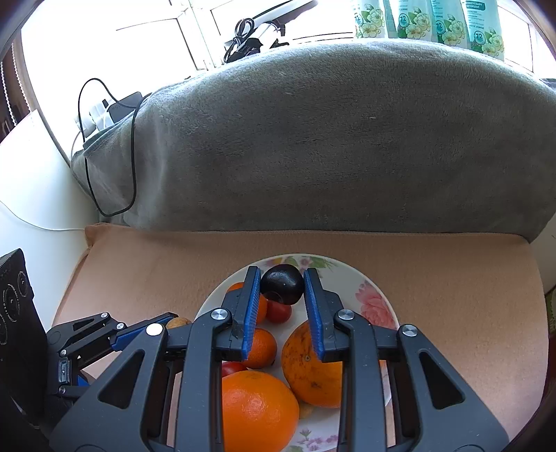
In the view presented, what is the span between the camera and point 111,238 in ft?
1.203

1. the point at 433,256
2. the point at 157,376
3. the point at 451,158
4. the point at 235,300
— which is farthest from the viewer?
the point at 433,256

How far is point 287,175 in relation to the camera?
17.0 centimetres

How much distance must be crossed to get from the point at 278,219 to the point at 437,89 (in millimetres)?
187

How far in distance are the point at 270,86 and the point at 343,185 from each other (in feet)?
0.311

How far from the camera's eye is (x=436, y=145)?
0.114m

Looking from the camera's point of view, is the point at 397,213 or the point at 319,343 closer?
the point at 319,343

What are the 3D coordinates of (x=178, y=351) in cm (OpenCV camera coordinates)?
(-3.8, 5.0, 6.3)

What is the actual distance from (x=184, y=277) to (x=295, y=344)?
0.604 ft

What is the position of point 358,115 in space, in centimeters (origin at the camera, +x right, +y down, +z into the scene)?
(5.0, -6.7, 11.9)

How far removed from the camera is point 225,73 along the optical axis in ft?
0.413

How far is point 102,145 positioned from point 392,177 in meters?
0.332

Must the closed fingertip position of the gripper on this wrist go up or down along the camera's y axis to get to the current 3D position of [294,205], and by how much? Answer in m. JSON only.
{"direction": "up", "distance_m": 0.050}

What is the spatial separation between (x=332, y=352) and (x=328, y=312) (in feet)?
0.062

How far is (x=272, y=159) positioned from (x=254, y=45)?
10.5cm

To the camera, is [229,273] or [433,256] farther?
[229,273]

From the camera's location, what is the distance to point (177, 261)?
27.1 cm

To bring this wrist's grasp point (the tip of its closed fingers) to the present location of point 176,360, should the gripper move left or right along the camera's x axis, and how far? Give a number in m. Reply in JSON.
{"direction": "left", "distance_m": 0.041}

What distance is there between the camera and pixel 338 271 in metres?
0.175

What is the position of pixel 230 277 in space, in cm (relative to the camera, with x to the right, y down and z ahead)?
(-4.6, 5.5, 19.5)

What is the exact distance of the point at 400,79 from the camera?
0.092 metres

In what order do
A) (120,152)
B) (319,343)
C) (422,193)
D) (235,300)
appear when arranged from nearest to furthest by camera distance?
(319,343), (235,300), (422,193), (120,152)

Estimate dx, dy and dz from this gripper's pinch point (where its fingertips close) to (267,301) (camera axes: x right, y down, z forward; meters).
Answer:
(-0.011, 0.034, 0.047)

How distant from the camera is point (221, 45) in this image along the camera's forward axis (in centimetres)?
69.1

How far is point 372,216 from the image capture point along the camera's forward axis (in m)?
0.190

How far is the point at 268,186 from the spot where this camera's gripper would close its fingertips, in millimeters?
86

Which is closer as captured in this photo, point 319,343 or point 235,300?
point 319,343
